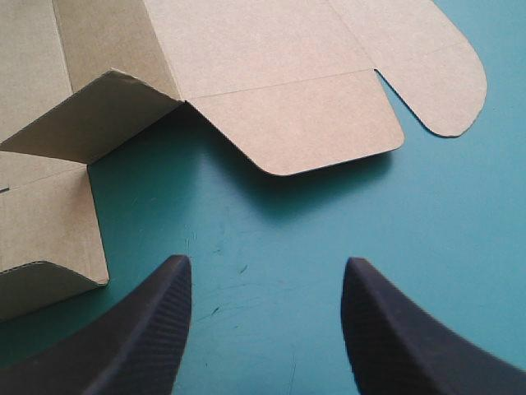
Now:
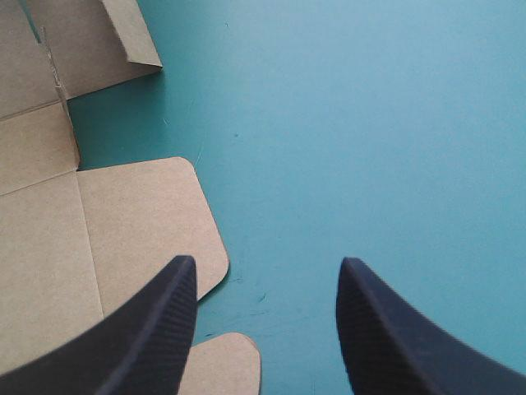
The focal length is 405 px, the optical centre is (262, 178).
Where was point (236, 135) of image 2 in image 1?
hidden
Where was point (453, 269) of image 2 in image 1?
[437, 240]
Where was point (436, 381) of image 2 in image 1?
on the gripper
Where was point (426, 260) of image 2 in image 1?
[410, 231]
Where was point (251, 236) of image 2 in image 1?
[231, 207]
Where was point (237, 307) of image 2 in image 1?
[216, 279]
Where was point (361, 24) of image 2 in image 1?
out of view
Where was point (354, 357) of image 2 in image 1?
on the gripper
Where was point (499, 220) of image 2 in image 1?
[484, 191]
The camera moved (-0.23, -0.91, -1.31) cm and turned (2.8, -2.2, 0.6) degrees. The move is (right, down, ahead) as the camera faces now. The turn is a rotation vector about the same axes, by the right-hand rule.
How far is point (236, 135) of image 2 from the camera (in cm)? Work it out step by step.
Same point in image 1: hidden, so can't triangulate
Depth by eye ≈ 38.6 cm
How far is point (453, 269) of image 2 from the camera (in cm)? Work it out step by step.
Same point in image 1: (437, 240)
Lens distortion: small
With the camera's turn undone = (437, 240) rotated by (-2.8, 2.2, -0.6) degrees = (458, 260)
Parallax in y = 260 − 269 = -9 px, too small to triangulate
Depth by eye ≈ 29.8 cm
